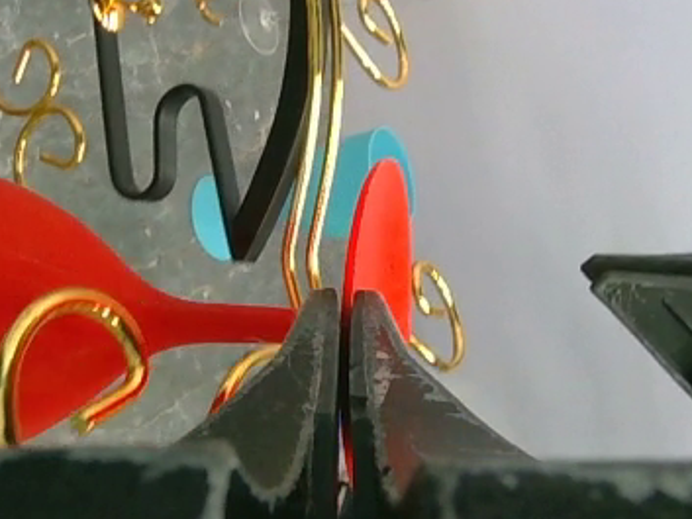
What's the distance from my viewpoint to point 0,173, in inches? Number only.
18.3
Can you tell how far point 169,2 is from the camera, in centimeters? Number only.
63.8
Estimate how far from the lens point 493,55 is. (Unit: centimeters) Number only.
87.2
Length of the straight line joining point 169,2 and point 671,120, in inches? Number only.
20.6
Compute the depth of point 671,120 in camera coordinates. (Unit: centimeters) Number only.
79.3
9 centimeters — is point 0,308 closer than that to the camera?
nope
